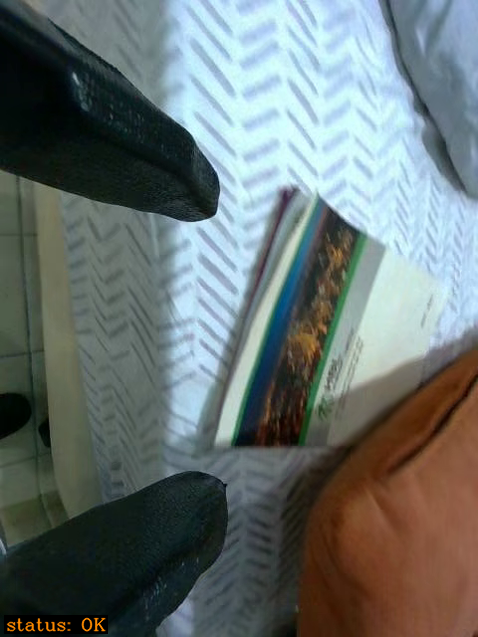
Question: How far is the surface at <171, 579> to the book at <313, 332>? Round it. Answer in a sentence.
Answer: The distance from the surface at <171, 579> to the book at <313, 332> is 28 cm.

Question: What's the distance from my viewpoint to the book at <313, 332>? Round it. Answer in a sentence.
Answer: From where the picture was taken, the book at <313, 332> is about 34 cm away.

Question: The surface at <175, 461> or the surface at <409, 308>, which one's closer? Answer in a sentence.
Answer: From the camera's viewpoint, the closer of the surface at <409, 308> and the surface at <175, 461> is the surface at <175, 461>.

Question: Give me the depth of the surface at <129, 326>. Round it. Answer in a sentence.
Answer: The camera sees the surface at <129, 326> at a depth of 31 cm.

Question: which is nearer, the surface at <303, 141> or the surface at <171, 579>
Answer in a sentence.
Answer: Between the surface at <303, 141> and the surface at <171, 579>, the one more in the foreground is the surface at <171, 579>.

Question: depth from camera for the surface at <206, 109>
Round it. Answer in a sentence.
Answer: Measured from the camera, the surface at <206, 109> is 26 cm away.

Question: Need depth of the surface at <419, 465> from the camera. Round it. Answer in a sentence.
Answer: The camera is separated from the surface at <419, 465> by 30 cm.

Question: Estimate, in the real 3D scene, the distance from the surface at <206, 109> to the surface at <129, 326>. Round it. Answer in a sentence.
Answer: distance from the surface at <206, 109> to the surface at <129, 326> is roughly 16 cm

